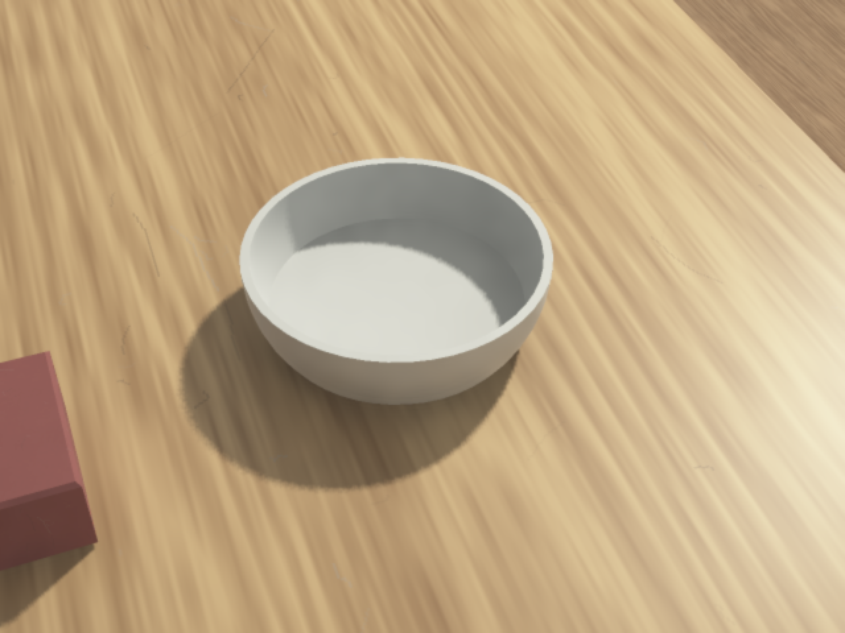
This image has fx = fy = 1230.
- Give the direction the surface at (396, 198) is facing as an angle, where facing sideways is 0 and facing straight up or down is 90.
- 17°.
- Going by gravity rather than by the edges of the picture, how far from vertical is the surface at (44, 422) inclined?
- 90°.
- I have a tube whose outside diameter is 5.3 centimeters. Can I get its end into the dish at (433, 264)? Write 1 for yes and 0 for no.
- 1
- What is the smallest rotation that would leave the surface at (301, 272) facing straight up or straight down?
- 0°.
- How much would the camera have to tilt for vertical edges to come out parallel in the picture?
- 44°.
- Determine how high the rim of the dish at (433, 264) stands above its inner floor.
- 1.7 centimeters.
